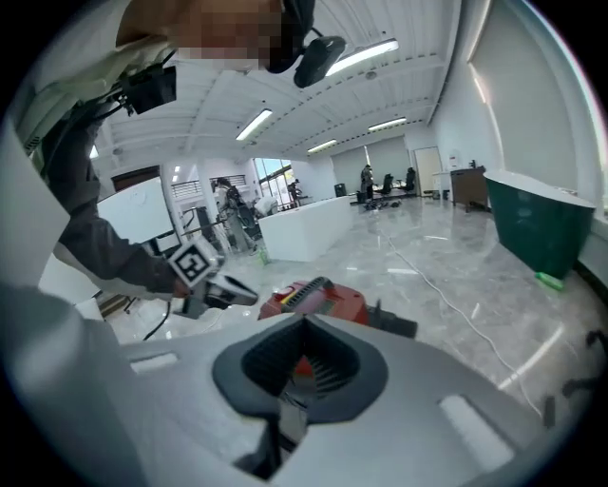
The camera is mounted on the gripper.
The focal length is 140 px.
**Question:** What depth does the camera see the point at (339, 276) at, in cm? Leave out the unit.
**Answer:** 107.4

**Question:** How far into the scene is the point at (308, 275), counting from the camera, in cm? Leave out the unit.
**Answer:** 121.8

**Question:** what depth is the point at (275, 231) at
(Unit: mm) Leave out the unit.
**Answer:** 1727

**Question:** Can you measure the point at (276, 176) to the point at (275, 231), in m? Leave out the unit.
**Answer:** 4.215

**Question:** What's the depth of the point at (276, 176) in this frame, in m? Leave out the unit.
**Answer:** 5.120

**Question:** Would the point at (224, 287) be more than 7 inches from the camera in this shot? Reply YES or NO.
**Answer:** YES

